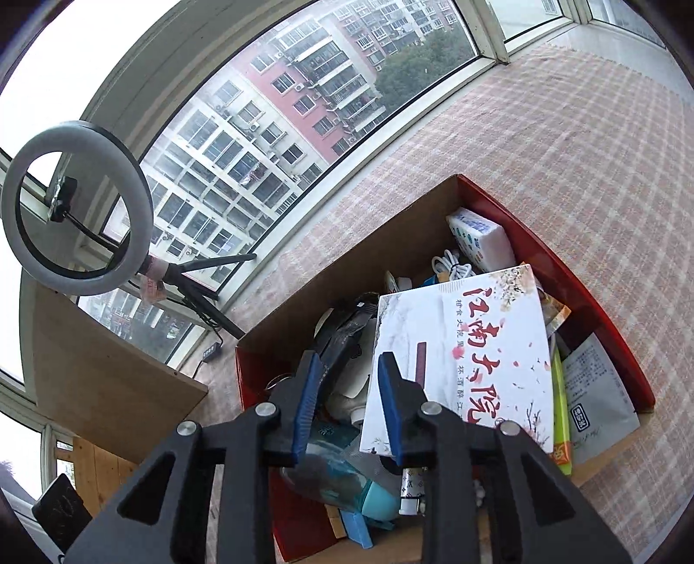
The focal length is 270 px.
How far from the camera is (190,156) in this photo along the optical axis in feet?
1.111

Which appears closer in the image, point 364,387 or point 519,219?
point 364,387

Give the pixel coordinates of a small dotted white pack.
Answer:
(477,234)

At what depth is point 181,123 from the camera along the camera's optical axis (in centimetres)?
29.3

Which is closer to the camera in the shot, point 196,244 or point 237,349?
point 237,349

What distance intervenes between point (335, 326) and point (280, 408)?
168 millimetres

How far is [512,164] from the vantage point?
0.279m

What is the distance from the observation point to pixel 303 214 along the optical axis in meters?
0.461

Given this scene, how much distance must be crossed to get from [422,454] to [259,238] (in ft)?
1.624

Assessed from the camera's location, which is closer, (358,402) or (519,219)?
(358,402)

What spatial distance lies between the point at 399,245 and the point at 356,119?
324mm

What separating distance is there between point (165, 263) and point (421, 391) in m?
0.358

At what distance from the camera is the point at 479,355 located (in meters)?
0.141

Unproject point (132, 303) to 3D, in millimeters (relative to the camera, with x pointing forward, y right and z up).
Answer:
(426, -451, -28)

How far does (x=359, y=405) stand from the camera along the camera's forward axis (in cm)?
19.7

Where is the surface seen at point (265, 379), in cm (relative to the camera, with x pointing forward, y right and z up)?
(27.0, -9.0, -9.8)

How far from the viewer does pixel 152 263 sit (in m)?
0.287

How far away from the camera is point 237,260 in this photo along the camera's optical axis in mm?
435
